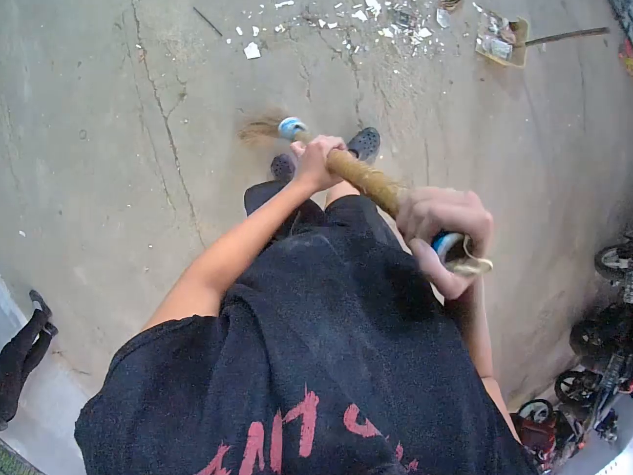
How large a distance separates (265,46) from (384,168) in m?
0.677

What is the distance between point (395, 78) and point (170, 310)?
1.147 metres

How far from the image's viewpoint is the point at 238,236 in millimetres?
349

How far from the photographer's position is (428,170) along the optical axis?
1204 mm

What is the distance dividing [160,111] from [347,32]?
824 mm

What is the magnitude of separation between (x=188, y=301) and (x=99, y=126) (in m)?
1.294

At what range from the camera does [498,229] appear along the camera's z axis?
137.0cm

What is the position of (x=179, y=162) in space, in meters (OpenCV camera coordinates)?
(-0.570, -0.324, 1.146)

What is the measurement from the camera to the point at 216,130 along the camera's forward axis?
1.096 metres

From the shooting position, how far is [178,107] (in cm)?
105.6

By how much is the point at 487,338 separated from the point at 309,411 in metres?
0.257

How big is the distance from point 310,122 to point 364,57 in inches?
13.79

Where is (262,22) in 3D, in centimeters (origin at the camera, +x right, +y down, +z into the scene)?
(-17.6, -82.3, 91.8)

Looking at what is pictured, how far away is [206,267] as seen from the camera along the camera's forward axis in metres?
0.317

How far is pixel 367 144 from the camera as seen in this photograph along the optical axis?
43.84 inches

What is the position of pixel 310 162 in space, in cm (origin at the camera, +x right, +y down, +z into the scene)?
(-0.8, -11.3, 44.3)

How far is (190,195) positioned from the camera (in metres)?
1.206

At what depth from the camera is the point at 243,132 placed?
1.116m
